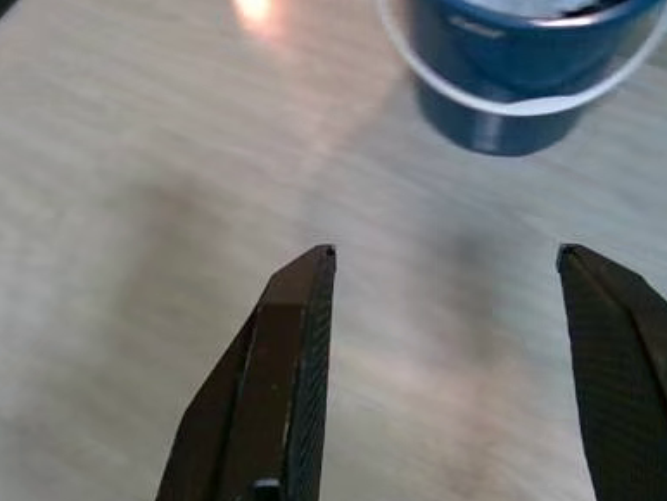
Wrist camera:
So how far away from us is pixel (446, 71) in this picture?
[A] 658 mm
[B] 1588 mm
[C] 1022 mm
A
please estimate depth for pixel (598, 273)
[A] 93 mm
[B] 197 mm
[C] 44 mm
A
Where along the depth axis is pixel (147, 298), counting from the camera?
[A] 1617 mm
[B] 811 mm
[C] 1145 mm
B
